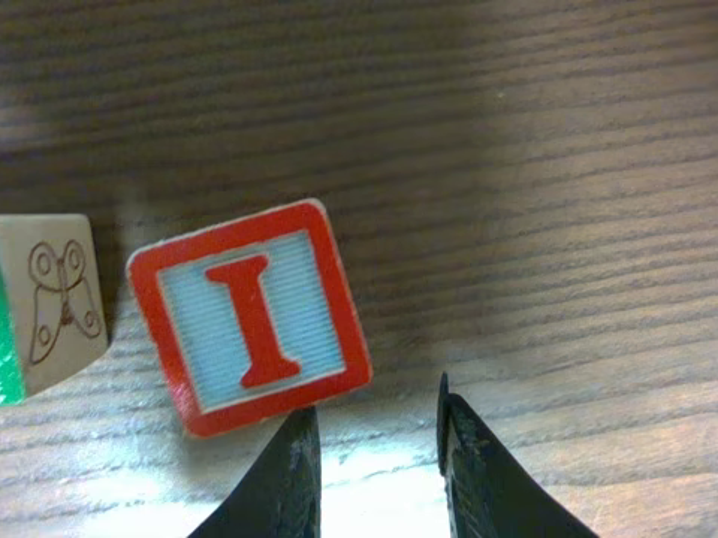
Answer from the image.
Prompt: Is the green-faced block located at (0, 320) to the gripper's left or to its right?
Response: left

